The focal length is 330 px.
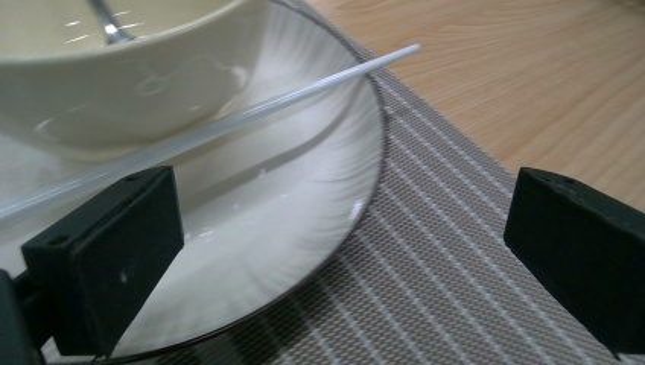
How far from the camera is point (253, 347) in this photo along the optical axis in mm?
112

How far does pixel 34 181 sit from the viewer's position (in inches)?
5.10

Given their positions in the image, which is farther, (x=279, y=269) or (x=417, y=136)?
(x=417, y=136)

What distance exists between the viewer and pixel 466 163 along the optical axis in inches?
6.68

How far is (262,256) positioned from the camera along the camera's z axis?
0.12m

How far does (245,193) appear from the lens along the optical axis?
0.454 feet

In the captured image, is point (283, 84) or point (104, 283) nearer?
point (104, 283)

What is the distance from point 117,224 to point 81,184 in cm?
7.6

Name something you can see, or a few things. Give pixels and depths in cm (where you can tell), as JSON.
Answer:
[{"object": "plate", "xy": [305, 251], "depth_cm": 11.4}, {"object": "bowl", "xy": [139, 84], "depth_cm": 8.5}, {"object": "clear stick", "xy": [251, 114]}]

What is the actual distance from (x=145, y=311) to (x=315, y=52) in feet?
0.45

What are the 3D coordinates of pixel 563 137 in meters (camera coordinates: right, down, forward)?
(0.140, -0.026, 0.191)

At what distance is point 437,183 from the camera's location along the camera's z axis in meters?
0.16

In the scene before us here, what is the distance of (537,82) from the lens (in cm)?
21.9

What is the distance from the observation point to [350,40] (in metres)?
0.22

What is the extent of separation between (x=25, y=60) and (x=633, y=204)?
0.24 meters

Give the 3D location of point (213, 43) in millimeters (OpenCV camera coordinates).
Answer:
(-30, -39, 91)

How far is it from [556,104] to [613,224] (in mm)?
182
